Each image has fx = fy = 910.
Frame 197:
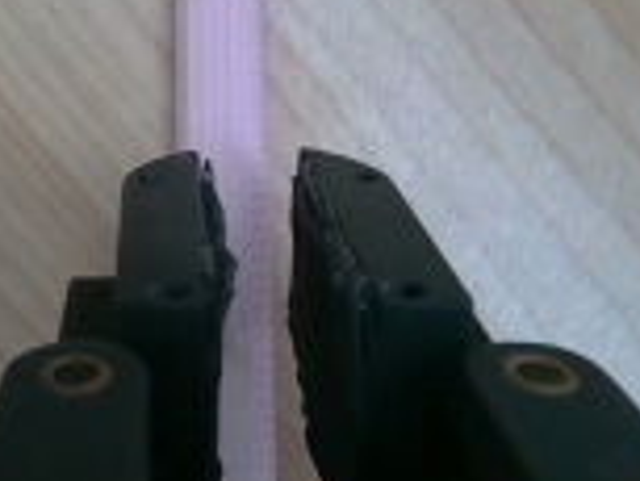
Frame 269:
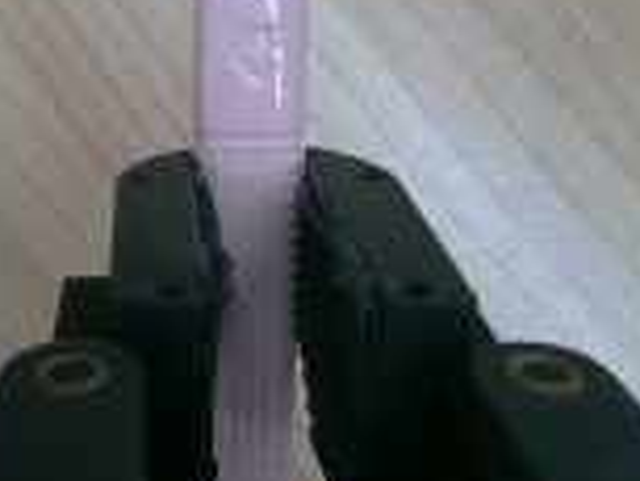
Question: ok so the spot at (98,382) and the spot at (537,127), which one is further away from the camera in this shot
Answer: The spot at (537,127)

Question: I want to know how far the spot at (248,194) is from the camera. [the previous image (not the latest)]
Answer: About 12.5 cm

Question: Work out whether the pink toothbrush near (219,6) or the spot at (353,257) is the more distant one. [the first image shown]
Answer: The pink toothbrush near (219,6)

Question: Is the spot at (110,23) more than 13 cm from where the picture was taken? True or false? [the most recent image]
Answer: True

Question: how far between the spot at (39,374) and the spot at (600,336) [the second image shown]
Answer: About 13.3 cm

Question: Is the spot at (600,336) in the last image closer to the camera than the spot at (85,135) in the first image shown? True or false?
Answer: False

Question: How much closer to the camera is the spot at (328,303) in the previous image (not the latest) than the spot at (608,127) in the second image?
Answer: 9.4 cm

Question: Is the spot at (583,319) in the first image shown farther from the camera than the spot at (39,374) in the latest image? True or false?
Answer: True

